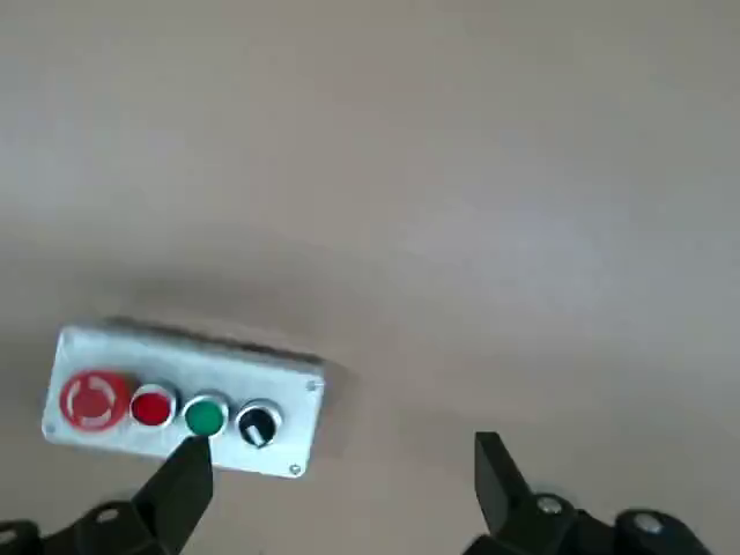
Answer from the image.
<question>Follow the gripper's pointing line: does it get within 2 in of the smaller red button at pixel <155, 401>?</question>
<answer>no</answer>
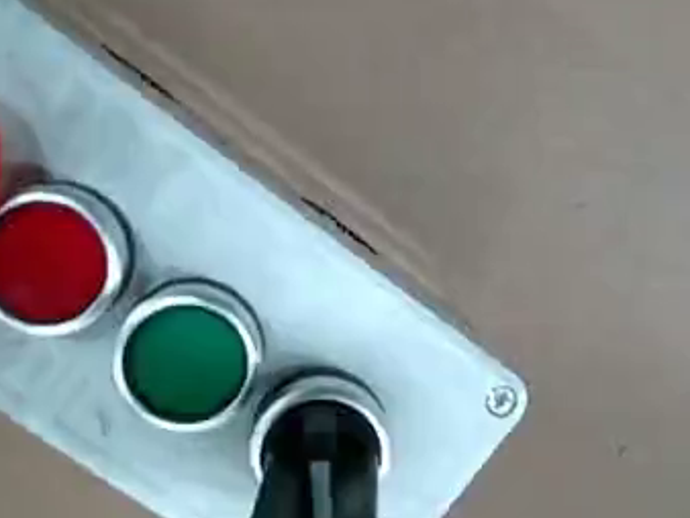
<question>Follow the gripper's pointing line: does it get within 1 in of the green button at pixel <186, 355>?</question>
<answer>no</answer>
